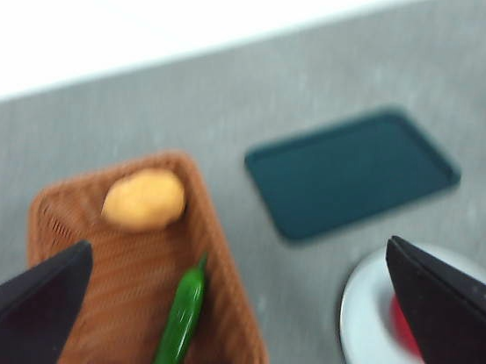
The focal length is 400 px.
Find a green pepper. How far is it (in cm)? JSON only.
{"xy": [186, 306], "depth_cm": 39.9}
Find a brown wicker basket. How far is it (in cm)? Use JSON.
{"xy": [138, 271], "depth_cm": 45.9}
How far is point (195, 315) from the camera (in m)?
0.399
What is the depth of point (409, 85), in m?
0.682
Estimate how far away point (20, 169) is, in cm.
58.1
